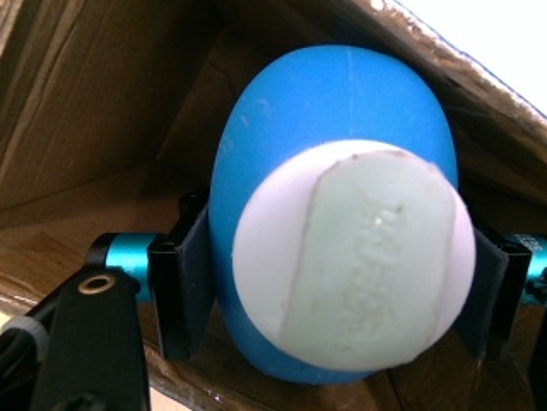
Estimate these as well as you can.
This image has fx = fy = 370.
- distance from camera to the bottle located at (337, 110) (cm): 6.7
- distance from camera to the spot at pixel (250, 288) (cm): 6.5
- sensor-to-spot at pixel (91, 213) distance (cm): 13.8
